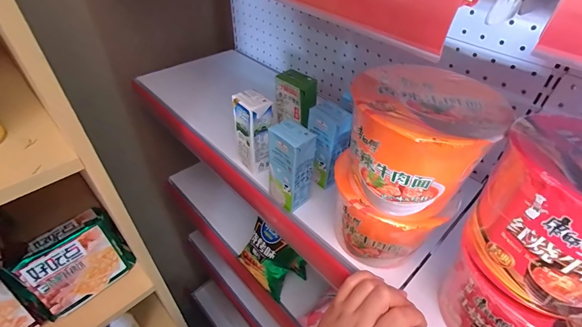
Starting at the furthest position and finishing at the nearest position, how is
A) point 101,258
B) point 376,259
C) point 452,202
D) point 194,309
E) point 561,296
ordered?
point 194,309 > point 101,258 > point 376,259 > point 452,202 > point 561,296

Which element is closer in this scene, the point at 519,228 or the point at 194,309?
the point at 519,228

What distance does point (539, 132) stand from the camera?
0.23 m

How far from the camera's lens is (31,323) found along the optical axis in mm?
492

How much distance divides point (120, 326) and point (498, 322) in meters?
0.78

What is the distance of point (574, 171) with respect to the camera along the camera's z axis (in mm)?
195

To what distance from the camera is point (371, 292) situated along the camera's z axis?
0.32m

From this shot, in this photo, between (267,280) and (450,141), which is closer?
(450,141)

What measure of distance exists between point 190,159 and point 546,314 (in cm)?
92.2

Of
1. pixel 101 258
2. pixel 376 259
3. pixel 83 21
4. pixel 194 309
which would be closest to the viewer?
pixel 376 259

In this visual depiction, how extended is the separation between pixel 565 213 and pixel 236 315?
145.1 cm

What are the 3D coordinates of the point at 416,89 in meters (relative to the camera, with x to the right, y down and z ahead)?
(0.116, -0.069, 0.284)

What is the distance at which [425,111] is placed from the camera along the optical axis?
254 millimetres

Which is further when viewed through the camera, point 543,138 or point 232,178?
point 232,178

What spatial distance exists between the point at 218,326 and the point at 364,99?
1.44m

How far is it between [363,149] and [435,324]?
22.2 centimetres

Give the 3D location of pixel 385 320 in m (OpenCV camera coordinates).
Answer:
(0.094, 0.156, 0.306)

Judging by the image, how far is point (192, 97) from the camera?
0.71 metres

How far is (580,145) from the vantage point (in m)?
0.22

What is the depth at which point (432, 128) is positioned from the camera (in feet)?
0.77

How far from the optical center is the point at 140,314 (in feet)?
2.55

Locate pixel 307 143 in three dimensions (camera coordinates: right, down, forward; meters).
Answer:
(0.019, -0.023, 0.369)

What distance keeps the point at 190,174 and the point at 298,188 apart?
60.1cm
